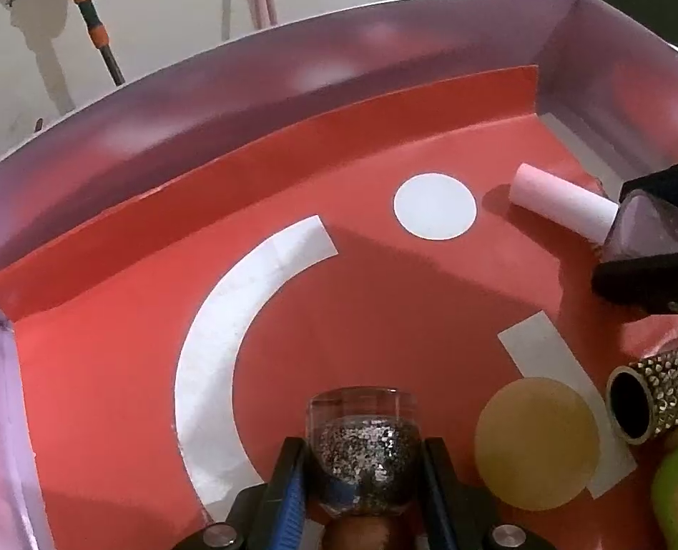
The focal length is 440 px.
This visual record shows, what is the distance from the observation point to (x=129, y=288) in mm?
157

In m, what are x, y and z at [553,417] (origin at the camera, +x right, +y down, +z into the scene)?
(0.060, 0.038, 0.108)

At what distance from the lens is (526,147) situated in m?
0.181

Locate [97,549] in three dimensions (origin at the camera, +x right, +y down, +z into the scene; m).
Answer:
(-0.081, 0.085, 0.107)

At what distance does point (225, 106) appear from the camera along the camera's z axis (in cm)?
14.6

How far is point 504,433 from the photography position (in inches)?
4.21

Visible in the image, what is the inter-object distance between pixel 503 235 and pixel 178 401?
0.430 feet

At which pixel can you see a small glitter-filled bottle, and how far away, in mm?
(363, 456), 96 mm

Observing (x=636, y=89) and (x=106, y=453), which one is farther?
(x=636, y=89)

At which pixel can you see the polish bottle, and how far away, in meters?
[655, 234], 0.127 meters

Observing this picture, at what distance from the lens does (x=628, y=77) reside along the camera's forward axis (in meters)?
0.162

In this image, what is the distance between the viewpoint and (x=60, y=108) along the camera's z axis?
0.868m

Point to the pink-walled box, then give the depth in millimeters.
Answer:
[294, 70], 148 millimeters

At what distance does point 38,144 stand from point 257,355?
0.347 ft

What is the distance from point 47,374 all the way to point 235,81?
0.128 metres

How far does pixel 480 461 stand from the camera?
0.104m

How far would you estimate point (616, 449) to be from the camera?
115 mm

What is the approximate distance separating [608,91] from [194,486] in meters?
0.246

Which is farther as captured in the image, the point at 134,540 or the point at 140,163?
the point at 140,163

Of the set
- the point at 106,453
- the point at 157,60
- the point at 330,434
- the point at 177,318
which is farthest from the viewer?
the point at 157,60

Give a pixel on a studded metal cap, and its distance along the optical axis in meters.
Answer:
[659, 395], 0.099 meters
